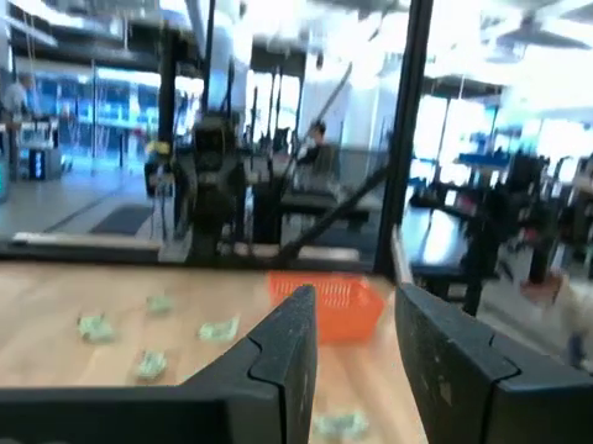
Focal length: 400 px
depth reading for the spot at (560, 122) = 416 cm
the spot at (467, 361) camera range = 6 cm
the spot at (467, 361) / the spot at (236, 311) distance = 56 cm
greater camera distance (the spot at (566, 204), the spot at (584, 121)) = The spot at (584, 121)
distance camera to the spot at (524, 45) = 414 cm
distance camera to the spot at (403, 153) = 74 cm
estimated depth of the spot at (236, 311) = 60 cm
